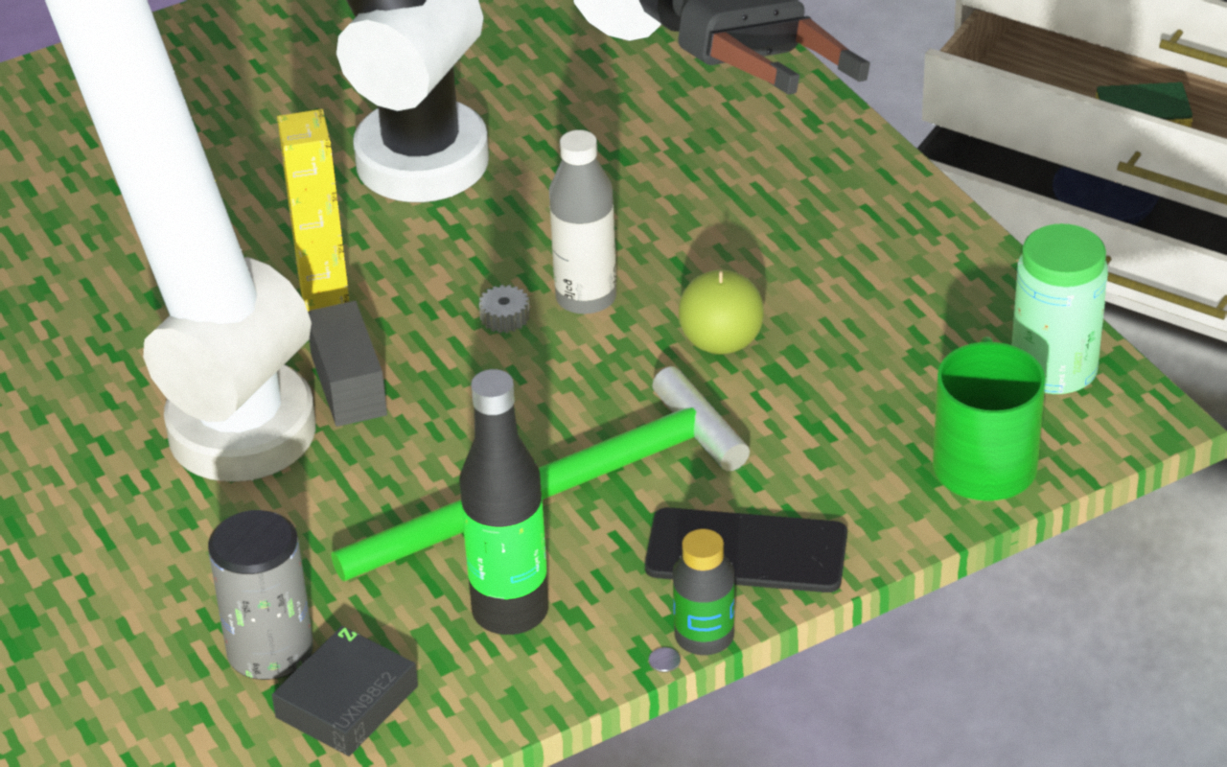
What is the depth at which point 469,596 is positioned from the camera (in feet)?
7.47

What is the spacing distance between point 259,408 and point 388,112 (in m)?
0.37

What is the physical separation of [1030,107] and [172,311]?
4.381 ft

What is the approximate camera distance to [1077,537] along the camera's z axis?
3234mm

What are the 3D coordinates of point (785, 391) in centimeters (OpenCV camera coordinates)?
(14.3, 0.7, 244.2)

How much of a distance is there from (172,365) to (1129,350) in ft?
2.61

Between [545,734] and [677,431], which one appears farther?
[677,431]

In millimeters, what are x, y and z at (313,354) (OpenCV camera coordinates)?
(-252, -25, 2470)

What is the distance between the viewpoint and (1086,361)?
240.6 centimetres

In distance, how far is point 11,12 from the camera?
13.321 feet

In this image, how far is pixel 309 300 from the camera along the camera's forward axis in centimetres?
251.8

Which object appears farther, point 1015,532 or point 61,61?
point 61,61

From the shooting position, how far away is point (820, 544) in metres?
2.30

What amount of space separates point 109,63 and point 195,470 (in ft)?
1.22

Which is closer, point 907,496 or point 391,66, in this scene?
point 907,496

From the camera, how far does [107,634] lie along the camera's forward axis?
2.26 meters

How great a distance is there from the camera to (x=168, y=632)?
225.9 centimetres
